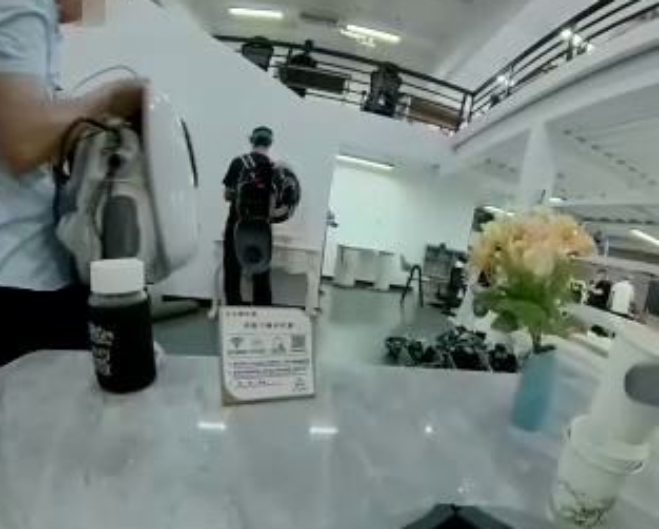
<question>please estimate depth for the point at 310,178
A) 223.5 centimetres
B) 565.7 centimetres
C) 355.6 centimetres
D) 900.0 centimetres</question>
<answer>C</answer>
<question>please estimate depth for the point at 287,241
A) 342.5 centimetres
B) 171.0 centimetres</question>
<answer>A</answer>
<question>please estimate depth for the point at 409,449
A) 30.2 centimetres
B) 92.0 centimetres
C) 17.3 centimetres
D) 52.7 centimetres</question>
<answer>A</answer>
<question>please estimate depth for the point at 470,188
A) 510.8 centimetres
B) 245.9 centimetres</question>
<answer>A</answer>
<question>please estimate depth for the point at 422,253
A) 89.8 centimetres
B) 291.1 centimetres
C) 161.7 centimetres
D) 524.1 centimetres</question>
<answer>D</answer>
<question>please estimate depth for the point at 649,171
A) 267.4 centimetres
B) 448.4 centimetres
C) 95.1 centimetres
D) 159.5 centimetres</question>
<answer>A</answer>
